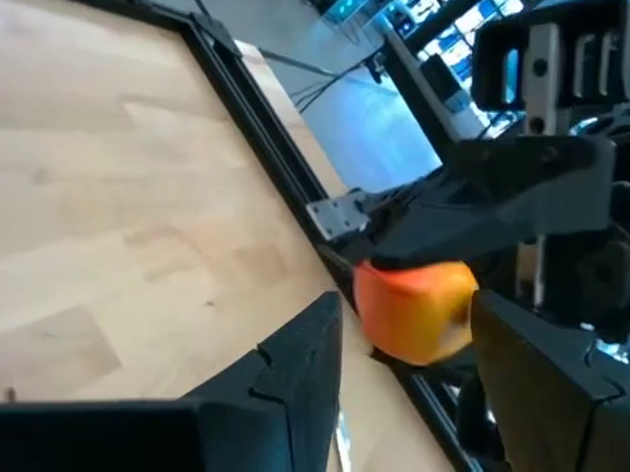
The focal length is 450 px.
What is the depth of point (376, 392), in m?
0.488
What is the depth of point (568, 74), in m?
0.163
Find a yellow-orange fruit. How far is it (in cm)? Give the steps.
Pixel: (413, 302)
Edge pixels: (414, 363), (416, 269)
Apparent size = √((416 − 414)² + (363 − 269)²) = 94 px
Physical size ≈ 2.3 cm
Depth = focal length × physical size / apparent size = 450 × 2.3 / 94 = 11.0 cm
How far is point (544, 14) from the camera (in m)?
0.157
